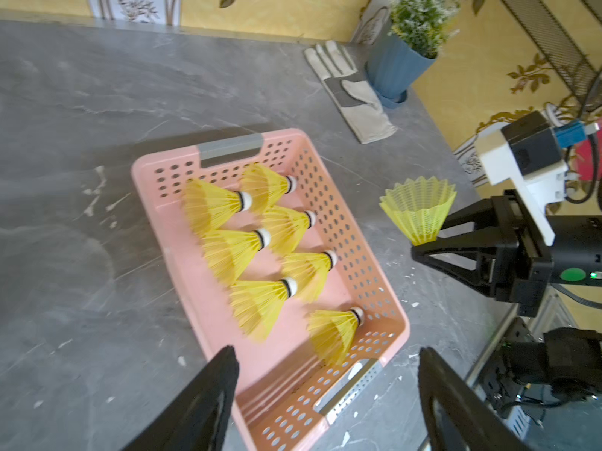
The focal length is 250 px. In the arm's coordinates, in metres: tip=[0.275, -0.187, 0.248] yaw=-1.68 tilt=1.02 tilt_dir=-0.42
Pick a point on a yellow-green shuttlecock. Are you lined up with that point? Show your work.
Yellow-green shuttlecock: at (267, 185)
Spot straight below the gripper: (228, 358)
Gap right in the picture ≈ 0.011 m
Gap up in the picture ≈ 0.192 m
Picture right, in the arm's axes = (cos(yaw), sin(yaw)) = (cos(-1.68), sin(-1.68)) = (-0.109, -0.994)
Picture up, in the arm's axes = (-sin(yaw), cos(yaw)) = (0.994, -0.109)
Move = gap right × picture right + gap up × picture up = 0.011 × (-0.109, -0.994) + 0.192 × (0.994, -0.109) = (0.190, -0.032) m
Target = tip + move = (0.275, -0.187) + (0.190, -0.032) = (0.465, -0.219) m
Distance to move = √(0.190² + (-0.032)²) = 0.193 m
Lined up (within 0.02 m)? 0.193 ≥ 0.02, so no
